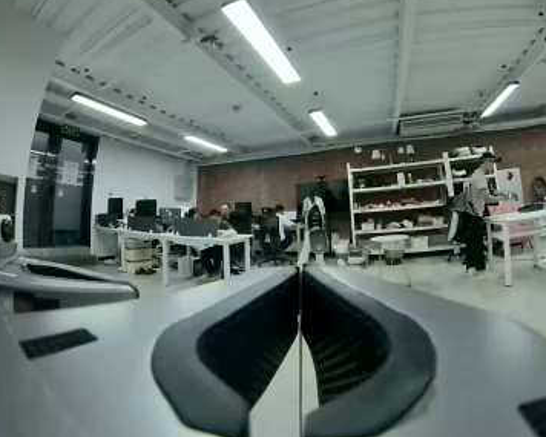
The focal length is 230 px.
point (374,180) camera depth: 433.0 centimeters
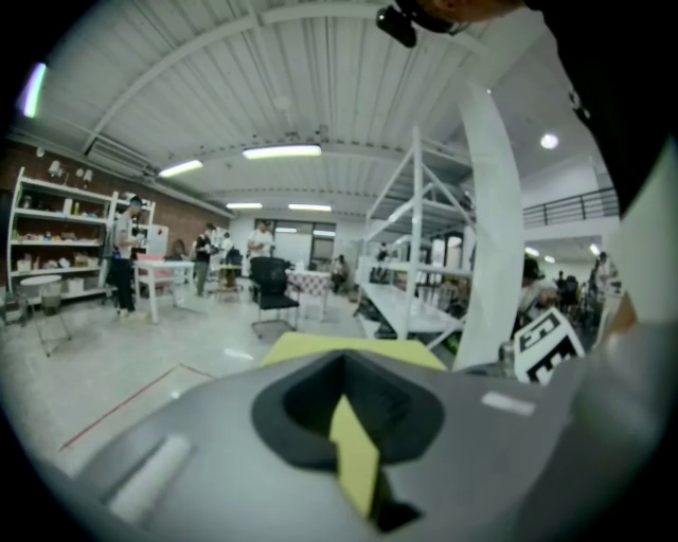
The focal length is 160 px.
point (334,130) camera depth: 183.8 centimeters
